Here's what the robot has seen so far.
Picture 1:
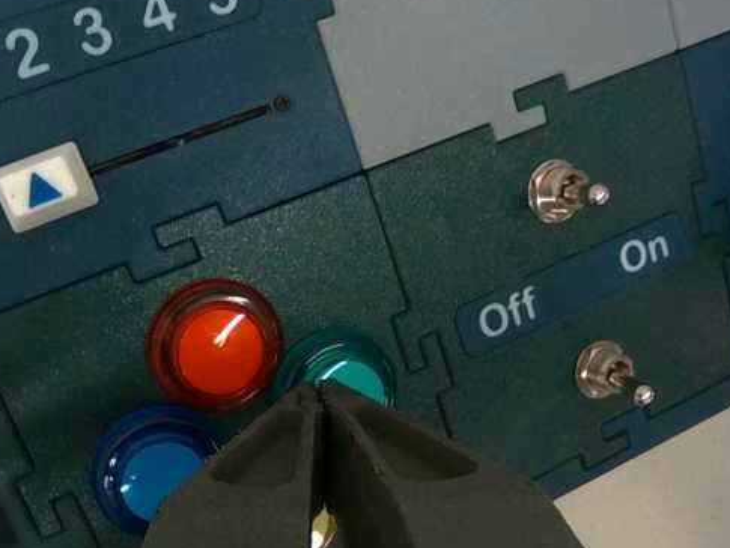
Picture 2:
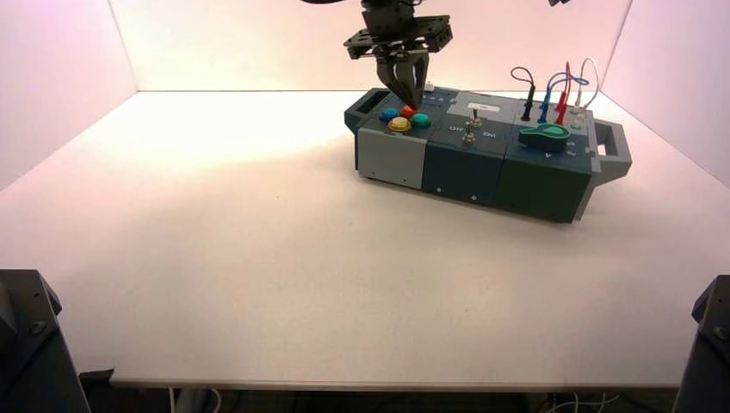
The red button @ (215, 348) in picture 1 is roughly thirty-two millimetres across.
